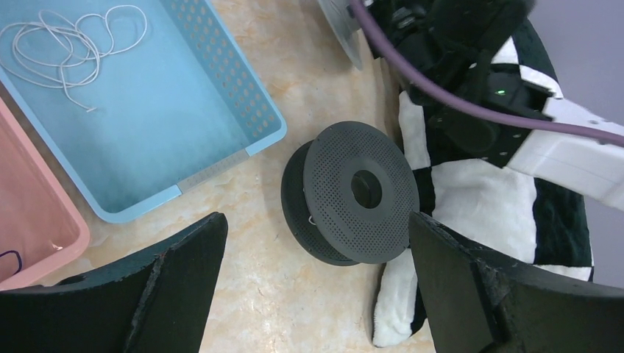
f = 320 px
<question>Is the straight-line distance from the robot's fingertips to the pink basket at pixel (x=44, y=231) more than 60 centimetres?
A: No
B: Yes</question>
<answer>A</answer>
<question>Are my jaws positioned on the right of the grey spool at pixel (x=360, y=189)?
A: No
B: Yes</question>
<answer>A</answer>
<question>hey, quick one: if someone slid the pink basket at pixel (x=44, y=231) over to the grey spool, would it be getting closer to the camera or farther from it?
A: farther
B: closer</question>
<answer>A</answer>
<question>Vertically in the frame, which direction is the grey spool from the blue basket at pixel (x=185, y=118): down or up?
A: down
B: up</question>
<answer>A</answer>
<question>Horizontally in the photo, is the path from the grey spool to the blue basket at pixel (x=185, y=118) to the right or to the left?
A: left
B: right</question>
<answer>A</answer>
